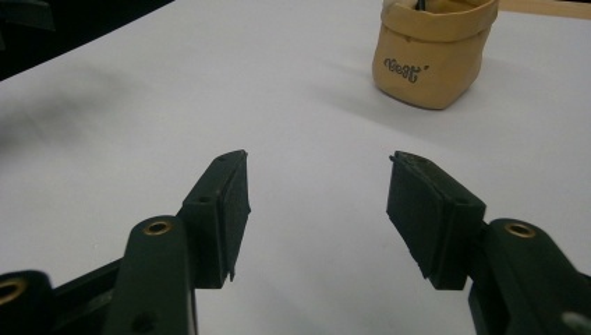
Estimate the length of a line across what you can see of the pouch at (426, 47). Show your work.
Physical span ≈ 7.5 cm
Edge pixels: (380, 39), (481, 58)
Span in pixels = √((481 - 380)² + (58 - 39)²) = 103 px
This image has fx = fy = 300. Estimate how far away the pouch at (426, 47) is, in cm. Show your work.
Depth = focal length × physical span / span in pixels = 300 × 7.5 / 103 = 21.8 cm
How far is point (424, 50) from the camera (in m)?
0.213
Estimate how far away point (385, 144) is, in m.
0.231
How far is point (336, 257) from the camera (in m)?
0.176
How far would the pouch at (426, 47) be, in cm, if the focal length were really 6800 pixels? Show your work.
Depth = focal length × physical span / span in pixels = 6800 × 7.5 / 103 = 495.1 cm
